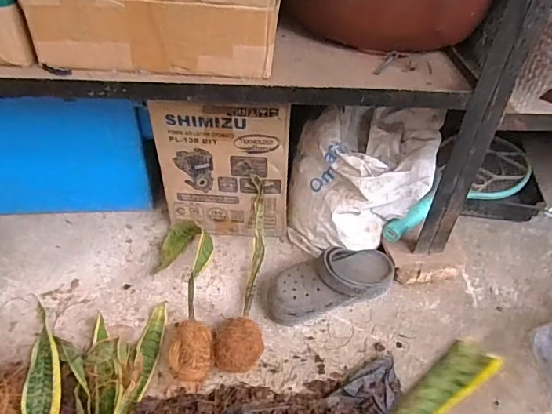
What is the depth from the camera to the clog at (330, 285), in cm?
81.2
